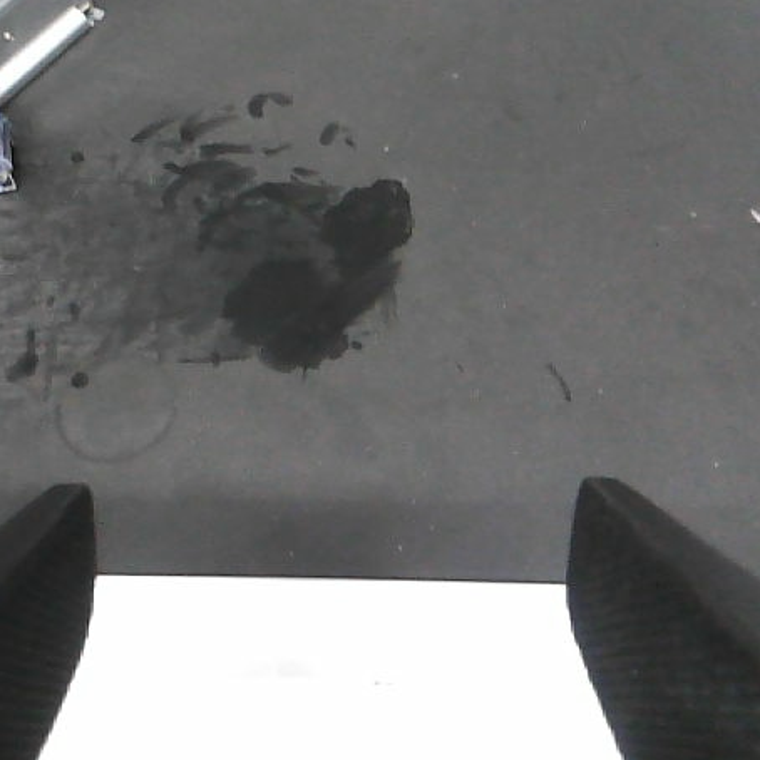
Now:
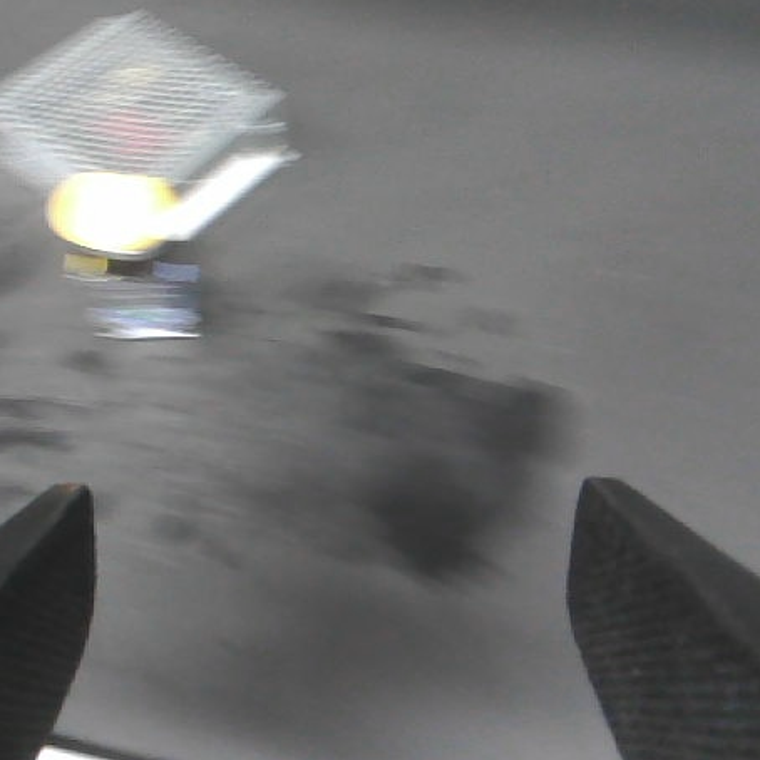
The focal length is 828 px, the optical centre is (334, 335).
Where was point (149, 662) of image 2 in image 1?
[6, 486]
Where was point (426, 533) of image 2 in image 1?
[276, 326]
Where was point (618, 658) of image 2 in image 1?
on the gripper
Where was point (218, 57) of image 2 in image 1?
out of view
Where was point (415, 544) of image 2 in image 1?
[267, 337]
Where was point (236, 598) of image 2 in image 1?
[91, 414]
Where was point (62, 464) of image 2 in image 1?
out of view
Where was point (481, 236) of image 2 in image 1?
[302, 63]
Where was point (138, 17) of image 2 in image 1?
out of view
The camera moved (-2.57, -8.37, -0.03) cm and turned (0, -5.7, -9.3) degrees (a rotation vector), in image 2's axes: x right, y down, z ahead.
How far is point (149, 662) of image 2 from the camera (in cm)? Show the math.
Match in image 1: (6, 486)
Lens distortion: small
Corrected for the turn = (6, 486) rotated by (0, 5.7, 9.3) degrees = (79, 434)
Disparity in y = 434 - 662 = -228 px
Pixels from centre = 434 - 335 = 99 px
Depth = (focal length * move down - pixels from centre * move ahead) / disparity = (828 * (-8.37) - 99 * (-0.03)) / (-228) = (-6930.36 - (-2.97)) / (-228) = -6927.39 / (-228) = 30.4 cm
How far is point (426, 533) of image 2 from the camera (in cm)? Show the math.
Match in image 1: (276, 326)
Lens distortion: small
Corrected for the turn = (276, 326) rotated by (0, 5.7, 9.3) degrees = (360, 323)
Disparity in y = 323 - 533 = -210 px
Pixels from centre = 323 - 335 = -12 px
Depth = (focal length * move down - pixels from centre * move ahead) / disparity = (828 * (-8.37) - (-12) * (-0.03)) / (-210) = (-6930.36 - 0.36) / (-210) = -6930.72 / (-210) = 33.0 cm
